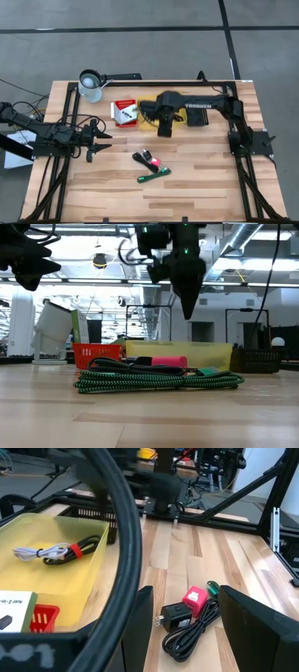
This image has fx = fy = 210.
Q: Horizontal alignment with the yellow bin at (92, 564) requires moving which way, left or right? Answer in JSON.
A: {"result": "left"}
Q: Horizontal alignment with the red basket at (44, 618) requires moving which way, left or right? Answer in JSON.
A: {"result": "left"}
Q: tool tip to the plug at (175, 614), distance please
Measure in inches. No need to be exact. Answer in JSON.
A: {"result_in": 8}
Q: What's the camera's distance to the red basket at (44, 618) (inches)? No need to be exact. Answer in JSON.
A: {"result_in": 10}
Q: What distance is the yellow bin at (92, 564) from the camera at (inches)? No need to be exact. Answer in JSON.
A: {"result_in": 13}
Q: Is moving up or moving down in the wrist cam view what aims the gripper at the red basket at (44, 618)? Answer in JSON.
A: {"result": "down"}
